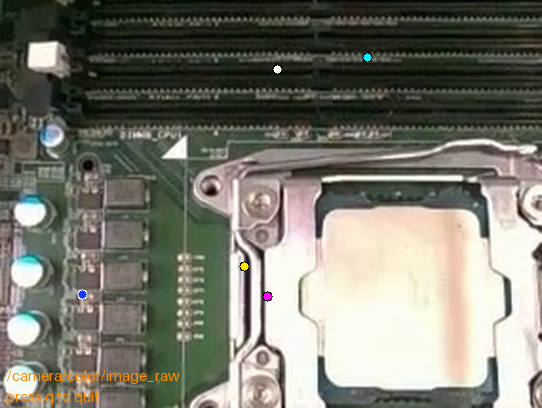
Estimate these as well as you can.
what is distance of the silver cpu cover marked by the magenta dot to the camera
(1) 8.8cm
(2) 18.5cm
2

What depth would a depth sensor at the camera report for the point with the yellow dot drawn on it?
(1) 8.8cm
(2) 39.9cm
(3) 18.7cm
3

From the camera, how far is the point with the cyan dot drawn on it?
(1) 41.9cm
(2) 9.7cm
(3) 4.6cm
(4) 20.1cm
4

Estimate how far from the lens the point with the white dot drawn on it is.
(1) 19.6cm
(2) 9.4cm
1

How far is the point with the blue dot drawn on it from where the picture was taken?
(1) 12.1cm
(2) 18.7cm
2

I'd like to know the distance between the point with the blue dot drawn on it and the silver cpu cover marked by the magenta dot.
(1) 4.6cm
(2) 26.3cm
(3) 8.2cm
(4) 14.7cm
1

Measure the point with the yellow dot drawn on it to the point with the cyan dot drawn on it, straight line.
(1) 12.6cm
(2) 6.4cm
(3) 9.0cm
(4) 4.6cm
2

